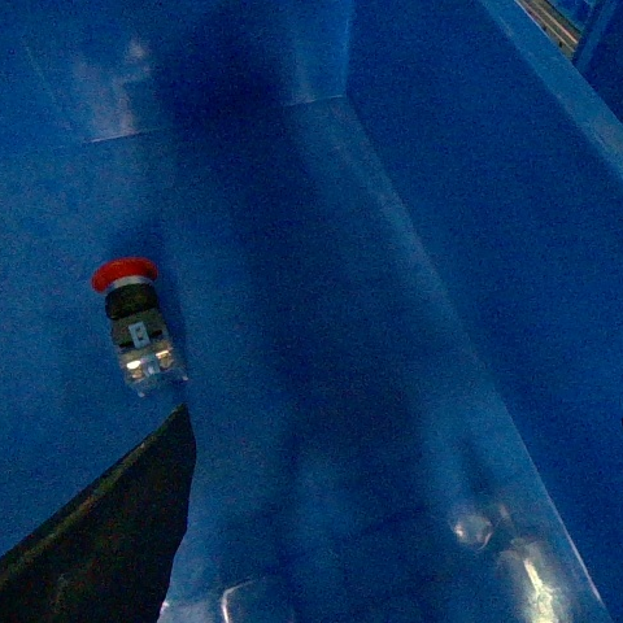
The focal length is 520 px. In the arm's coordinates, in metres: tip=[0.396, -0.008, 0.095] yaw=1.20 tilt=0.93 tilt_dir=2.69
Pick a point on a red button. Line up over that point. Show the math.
Red button: at (135, 321)
Where the gripper would land: (346, 502)
Offset right in the image ≈ -0.122 m
Offset up in the image ≈ 0.101 m
Image right, in the arm's axes = (cos(yaw), sin(yaw)) = (cos(1.20), sin(1.20)) = (0.362, 0.932)
Image up, in the arm's axes = (-sin(yaw), cos(yaw)) = (-0.932, 0.362)
Move = offset right * image right + offset up * image up = -0.122 * (0.362, 0.932) + 0.101 * (-0.932, 0.362) = (-0.138, -0.077) m
Goal = tip + move = (0.396, -0.008) + (-0.138, -0.077) = (0.258, -0.085) m
Distance to move = sqrt((-0.138)^2 + (-0.077)^2) = 0.158 m
Lined up before moving (within 0.02 m)? 0.158 >= 0.02, so no
